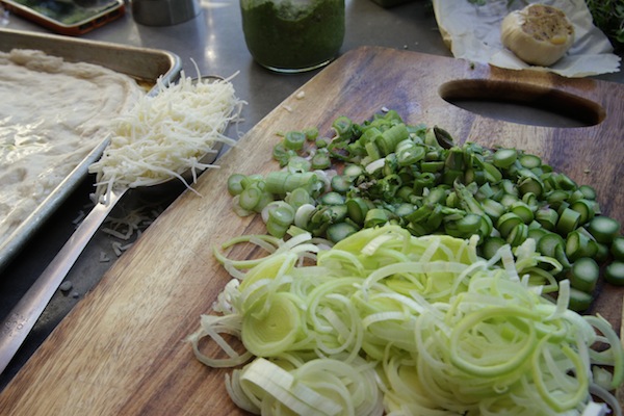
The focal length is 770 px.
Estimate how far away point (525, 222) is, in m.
0.420
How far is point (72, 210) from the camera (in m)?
0.483
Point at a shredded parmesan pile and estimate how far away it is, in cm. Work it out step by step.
Position in the image: (167, 135)
Opposite edges: (96, 183), (234, 93)
Size in the image = sqrt((234 - 96)**2 + (183 - 93)**2) = 165 px
Physical size ~ 10.0 cm
Depth = focal length * physical size / size in the image = 770 * 10.0 / 165 = 46.7 cm
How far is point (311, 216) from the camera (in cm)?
42.4
